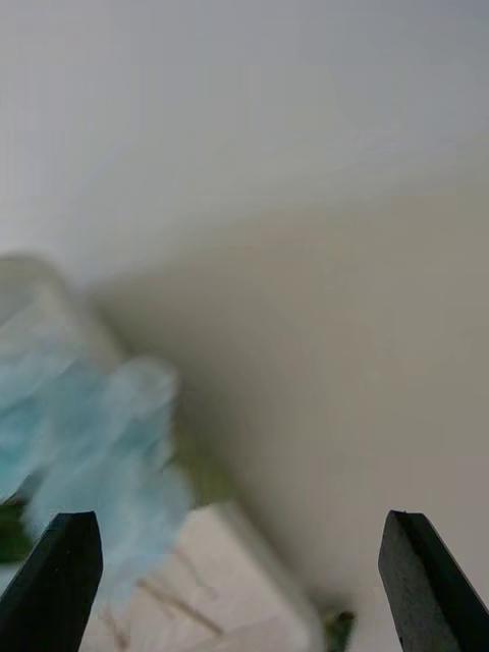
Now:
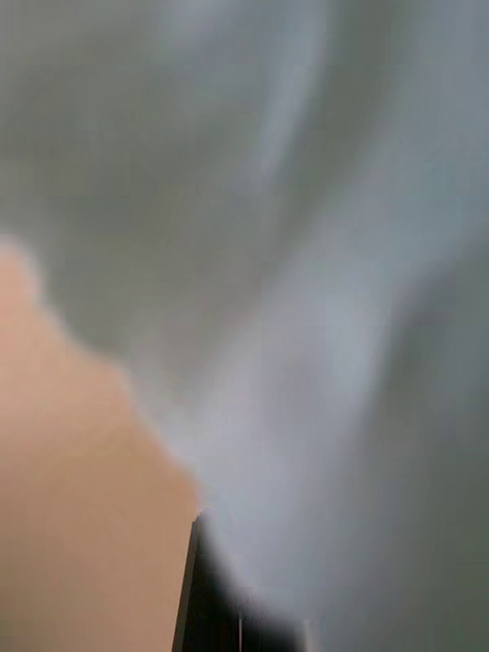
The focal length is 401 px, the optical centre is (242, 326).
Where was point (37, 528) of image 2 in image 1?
[247, 293]
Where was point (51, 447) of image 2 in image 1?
[253, 224]
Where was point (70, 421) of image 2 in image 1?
[268, 199]
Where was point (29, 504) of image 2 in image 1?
[239, 274]
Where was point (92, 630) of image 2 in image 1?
[296, 372]
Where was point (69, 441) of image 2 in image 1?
[268, 217]
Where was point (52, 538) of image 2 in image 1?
[260, 301]
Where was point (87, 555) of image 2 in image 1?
[288, 313]
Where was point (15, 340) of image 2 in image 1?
[216, 133]
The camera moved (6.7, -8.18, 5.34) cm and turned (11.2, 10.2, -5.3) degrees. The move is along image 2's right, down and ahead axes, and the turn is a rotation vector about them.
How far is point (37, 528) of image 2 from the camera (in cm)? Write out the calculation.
In image 1: (247, 293)
Lens distortion: small
Without the rotation = (247, 293) rotated by (-11.2, -10.2, 5.3) degrees = (174, 369)
Parallax in y = 369 - 528 = -159 px
Pixels from centre = 369 - 326 = 43 px
Depth = (focal length * move down - pixels from centre * move ahead) / parallax = (401 * (-8.18) - 43 * 5.34) / (-159) = (-3280.18 - 229.62) / (-159) = -3509.8 / (-159) = 22.1 cm
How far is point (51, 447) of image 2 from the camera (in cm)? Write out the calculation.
In image 1: (253, 224)
Lens distortion: small
Without the rotation = (253, 224) rotated by (-11.2, -10.2, 5.3) degrees = (187, 302)
Parallax in y = 302 - 447 = -145 px
Pixels from centre = 302 - 326 = -24 px
Depth = (focal length * move down - pixels from centre * move ahead) / parallax = (401 * (-8.18) - (-24) * 5.34) / (-145) = (-3280.18 - (-128.16)) / (-145) = -3152.02 / (-145) = 21.7 cm
